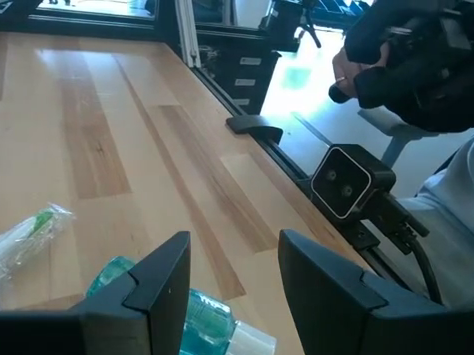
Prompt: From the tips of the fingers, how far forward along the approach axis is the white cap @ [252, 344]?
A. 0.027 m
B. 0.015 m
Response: B.

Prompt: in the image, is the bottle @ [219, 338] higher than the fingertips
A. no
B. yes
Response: A.

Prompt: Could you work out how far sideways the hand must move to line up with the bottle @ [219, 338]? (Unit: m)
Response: Left 0.006 m.

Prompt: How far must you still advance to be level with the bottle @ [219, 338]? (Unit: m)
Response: 0.015 m.

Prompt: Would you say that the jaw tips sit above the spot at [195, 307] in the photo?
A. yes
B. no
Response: A.

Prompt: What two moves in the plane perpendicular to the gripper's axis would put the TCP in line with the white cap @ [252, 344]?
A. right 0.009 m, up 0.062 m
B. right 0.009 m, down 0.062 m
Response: B.

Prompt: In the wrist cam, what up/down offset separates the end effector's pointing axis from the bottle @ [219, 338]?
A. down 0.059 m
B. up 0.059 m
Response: A.

